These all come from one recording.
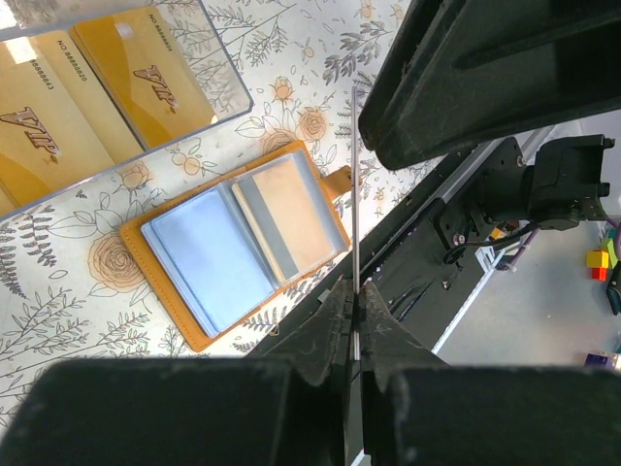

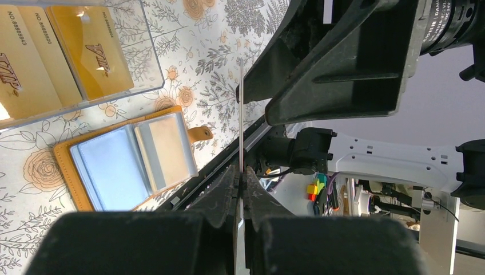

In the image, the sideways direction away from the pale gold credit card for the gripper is right.
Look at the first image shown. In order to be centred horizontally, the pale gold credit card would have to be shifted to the right.
